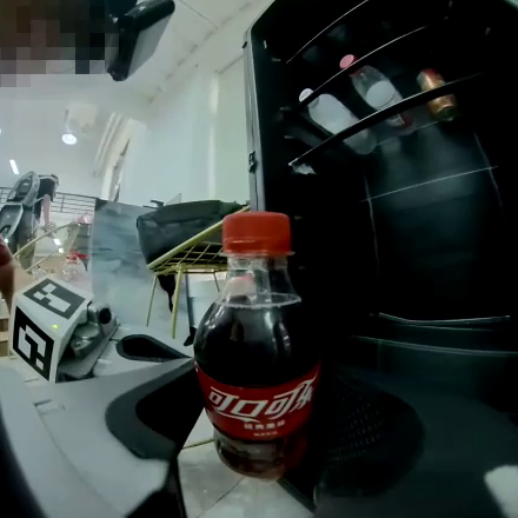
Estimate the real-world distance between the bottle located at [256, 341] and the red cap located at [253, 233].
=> Around 1.6 inches, point to point.
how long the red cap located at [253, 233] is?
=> Roughly 1.1 inches.
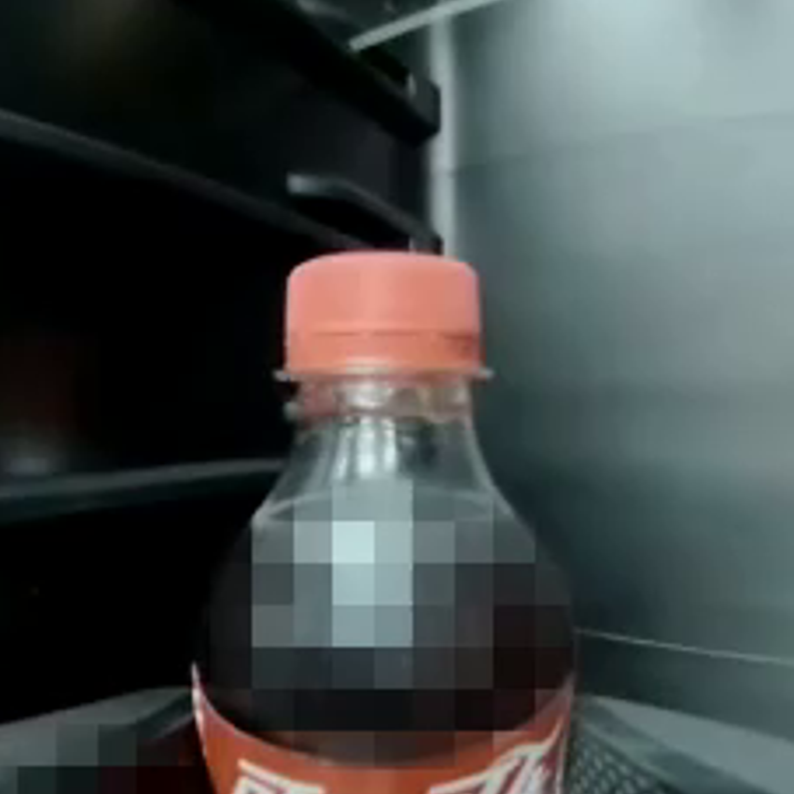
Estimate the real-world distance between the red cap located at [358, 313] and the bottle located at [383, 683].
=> Around 2.0 inches, point to point.
